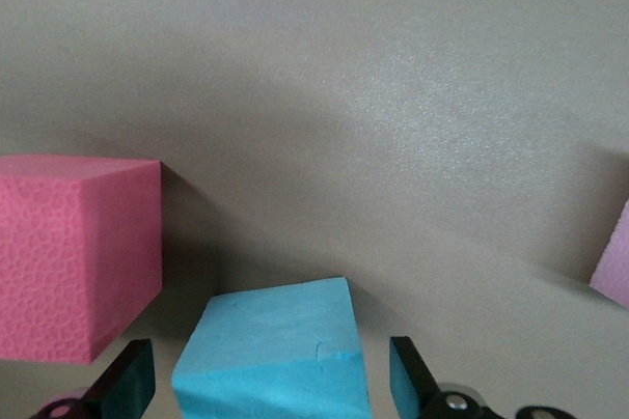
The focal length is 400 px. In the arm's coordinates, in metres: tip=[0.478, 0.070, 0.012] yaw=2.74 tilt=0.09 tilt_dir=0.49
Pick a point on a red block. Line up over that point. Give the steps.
Red block: at (58, 253)
Where the gripper would land: (272, 343)
Offset right in the image ≈ -0.056 m
Offset up in the image ≈ 0.052 m
Image right, in the arm's axes = (cos(yaw), sin(yaw)) = (cos(2.74), sin(2.74)) = (-0.920, 0.391)
Image up, in the arm's axes = (-sin(yaw), cos(yaw)) = (-0.391, -0.920)
Move = offset right × image right + offset up × image up = -0.056 × (-0.920, 0.391) + 0.052 × (-0.391, -0.920) = (0.031, -0.070) m
Goal = tip + move = (0.478, 0.070) + (0.031, -0.070) = (0.509, 0.000) m
Length of the move = √(0.031² + (-0.070)²) = 0.077 m
Already lined up (within 0.02 m)? 0.077 ≥ 0.02, so no
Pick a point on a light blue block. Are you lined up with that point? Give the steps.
Light blue block: at (271, 372)
Where the gripper would land: (272, 343)
Offset right in the image ≈ 0.004 m
Offset up in the image ≈ 0.016 m (measured in the arm's xy plane; from this camera angle, the point appears below the landing spot)
Image right, in the arm's axes = (cos(yaw), sin(yaw)) = (cos(2.74), sin(2.74)) = (-0.920, 0.391)
Image up, in the arm's axes = (-sin(yaw), cos(yaw)) = (-0.391, -0.920)
Move = offset right × image right + offset up × image up = 0.004 × (-0.920, 0.391) + 0.016 × (-0.391, -0.920) = (-0.010, -0.013) m
Goal = tip + move = (0.478, 0.070) + (-0.010, -0.013) = (0.468, 0.057) m
Length of the move = √((-0.010)² + (-0.013)²) = 0.016 m
Lined up (within 0.02 m)? 0.016 < 0.02, so yes
